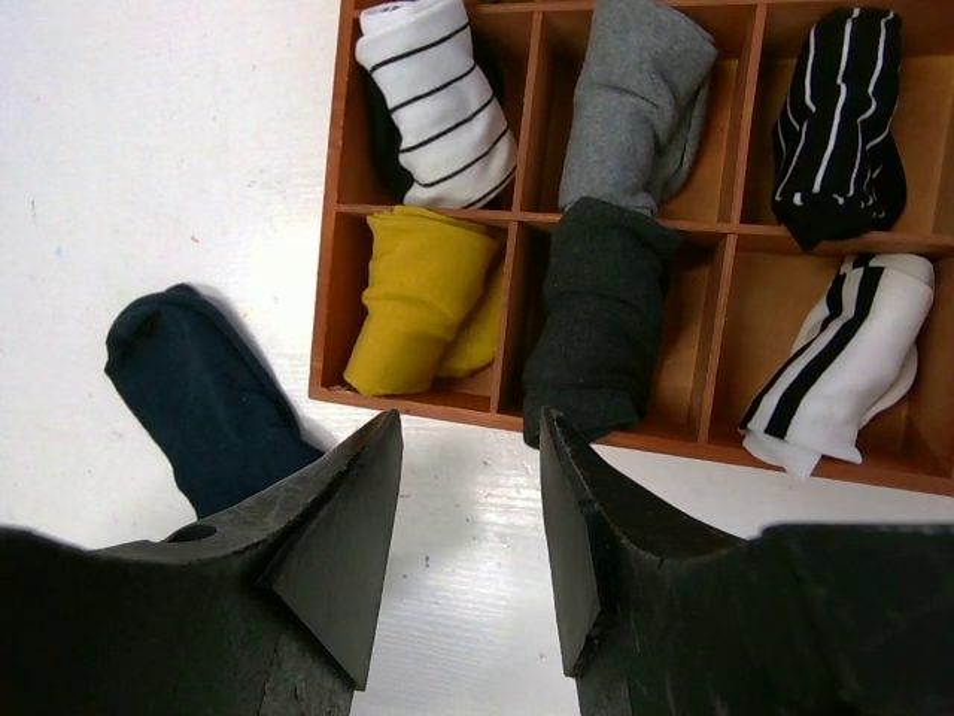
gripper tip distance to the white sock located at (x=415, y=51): 15.8 centimeters
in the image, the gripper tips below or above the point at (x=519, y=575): above
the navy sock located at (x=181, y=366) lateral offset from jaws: left by 16.9 centimeters
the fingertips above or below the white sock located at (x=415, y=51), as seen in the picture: below
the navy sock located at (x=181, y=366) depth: 32.8 centimeters
